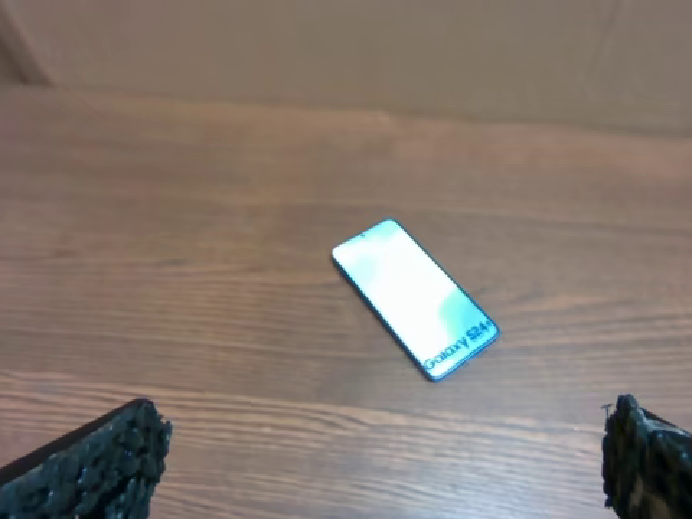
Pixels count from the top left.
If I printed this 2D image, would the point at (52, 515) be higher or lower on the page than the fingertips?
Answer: lower
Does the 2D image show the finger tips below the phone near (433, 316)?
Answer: yes
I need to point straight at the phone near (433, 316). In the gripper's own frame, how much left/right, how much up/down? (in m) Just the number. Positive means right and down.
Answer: [0.036, 0.147]
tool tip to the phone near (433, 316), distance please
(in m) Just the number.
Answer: 0.307
